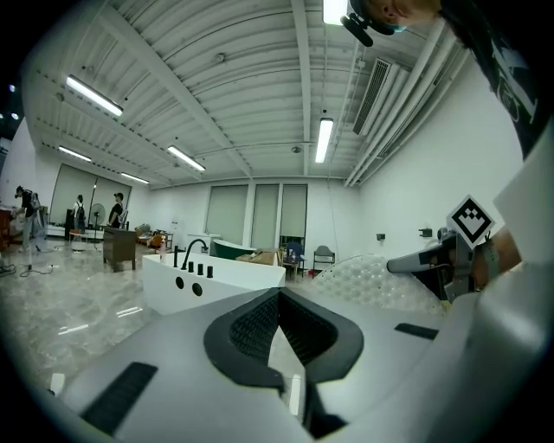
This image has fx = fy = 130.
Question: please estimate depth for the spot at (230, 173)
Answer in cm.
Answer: About 400.1 cm

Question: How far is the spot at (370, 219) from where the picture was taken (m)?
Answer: About 2.854 m

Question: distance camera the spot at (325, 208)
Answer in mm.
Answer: About 3626 mm

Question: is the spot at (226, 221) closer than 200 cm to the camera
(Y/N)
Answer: N

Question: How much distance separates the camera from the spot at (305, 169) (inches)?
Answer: About 128.3 in

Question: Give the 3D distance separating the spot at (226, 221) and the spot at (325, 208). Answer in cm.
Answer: About 313.1 cm

